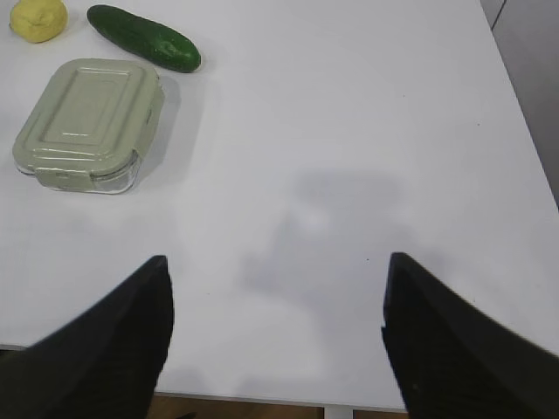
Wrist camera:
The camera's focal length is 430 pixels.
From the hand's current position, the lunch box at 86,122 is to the left.
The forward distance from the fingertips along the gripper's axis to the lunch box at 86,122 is 277 mm.
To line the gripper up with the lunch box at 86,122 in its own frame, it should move 163 mm left and 27 mm down.
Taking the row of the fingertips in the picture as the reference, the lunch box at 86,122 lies above it.
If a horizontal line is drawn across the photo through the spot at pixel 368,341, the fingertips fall above it.
